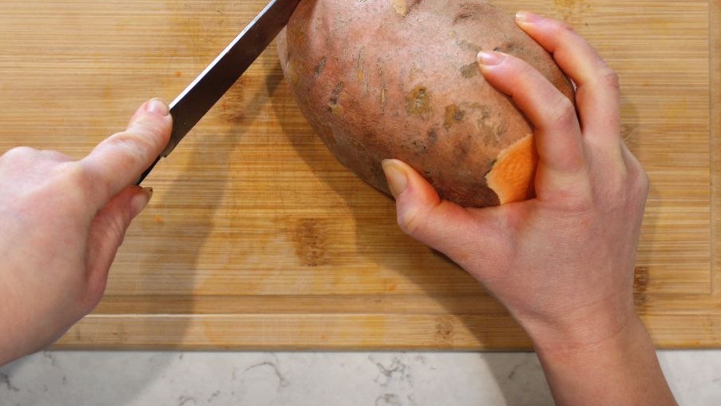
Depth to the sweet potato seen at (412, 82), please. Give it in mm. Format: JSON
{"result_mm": 470}

